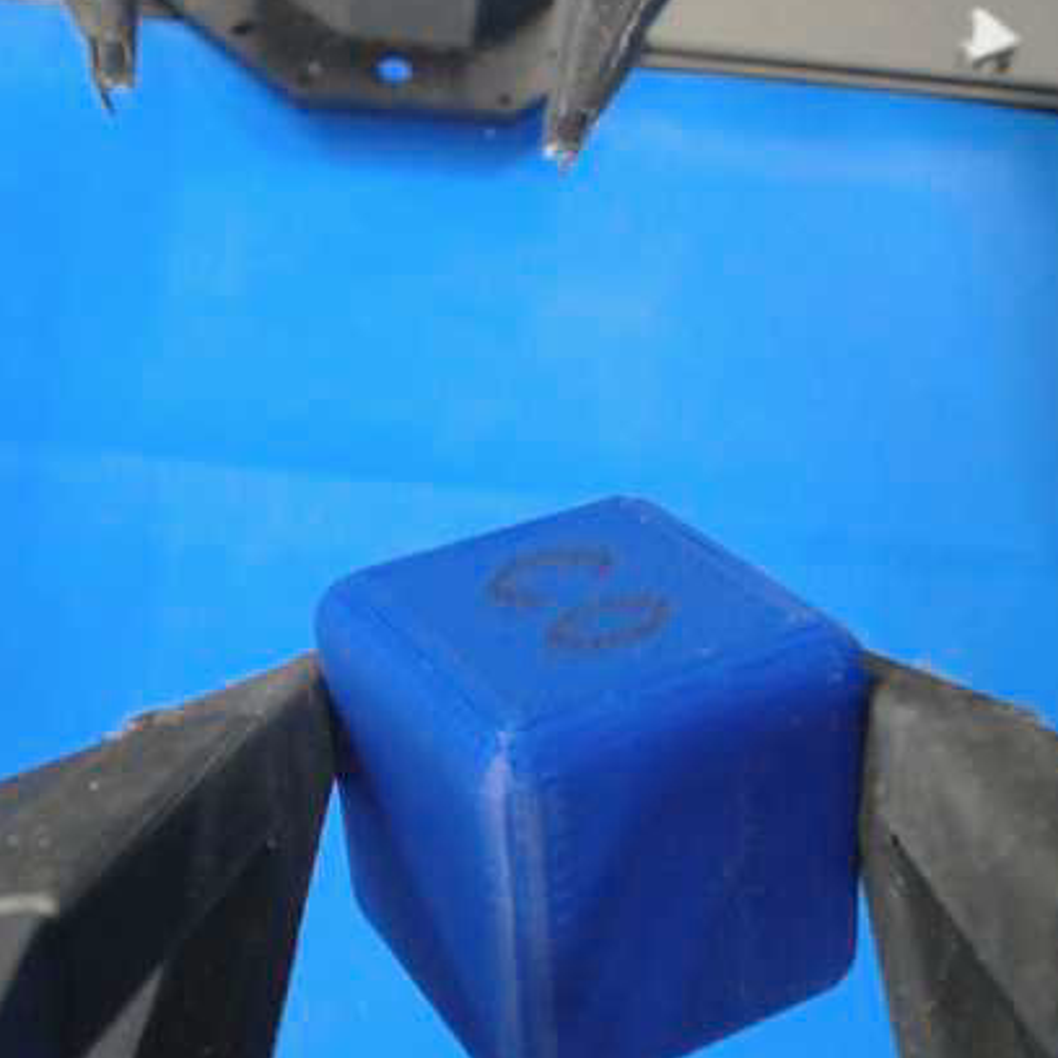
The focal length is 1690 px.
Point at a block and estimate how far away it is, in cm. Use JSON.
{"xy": [587, 787], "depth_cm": 13.9}
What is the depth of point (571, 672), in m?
0.145
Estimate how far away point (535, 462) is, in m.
0.579
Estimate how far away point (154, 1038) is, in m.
0.122
